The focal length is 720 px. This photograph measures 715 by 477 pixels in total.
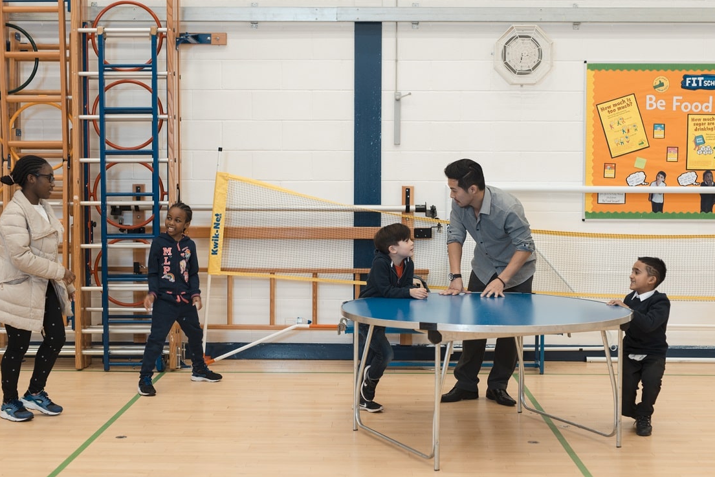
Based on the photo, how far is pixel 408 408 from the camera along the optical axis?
4261 mm

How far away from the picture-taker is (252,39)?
5419mm

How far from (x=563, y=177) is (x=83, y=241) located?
3607mm

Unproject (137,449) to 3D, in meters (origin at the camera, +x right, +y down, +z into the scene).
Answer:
(-1.06, 1.02, 3.48)

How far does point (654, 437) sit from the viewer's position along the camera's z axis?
3.72 m

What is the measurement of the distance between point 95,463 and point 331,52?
134 inches

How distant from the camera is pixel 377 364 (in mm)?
4024

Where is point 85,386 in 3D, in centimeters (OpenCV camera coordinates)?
(-178, 96, 470)

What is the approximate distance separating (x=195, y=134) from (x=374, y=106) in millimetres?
1380

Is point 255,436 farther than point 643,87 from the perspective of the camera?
No

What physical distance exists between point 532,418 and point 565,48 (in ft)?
9.29

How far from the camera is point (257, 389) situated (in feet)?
15.3

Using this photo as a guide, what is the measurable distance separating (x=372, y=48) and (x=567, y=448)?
10.5ft

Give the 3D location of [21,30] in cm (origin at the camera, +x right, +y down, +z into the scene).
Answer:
(-243, -150, 518)

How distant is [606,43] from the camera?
539 centimetres

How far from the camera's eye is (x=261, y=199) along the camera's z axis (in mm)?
5402

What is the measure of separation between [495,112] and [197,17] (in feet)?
7.65

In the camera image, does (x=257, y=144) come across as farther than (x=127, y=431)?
Yes

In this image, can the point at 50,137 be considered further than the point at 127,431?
Yes

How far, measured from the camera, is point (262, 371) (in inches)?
204

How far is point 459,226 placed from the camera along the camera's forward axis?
4.33m
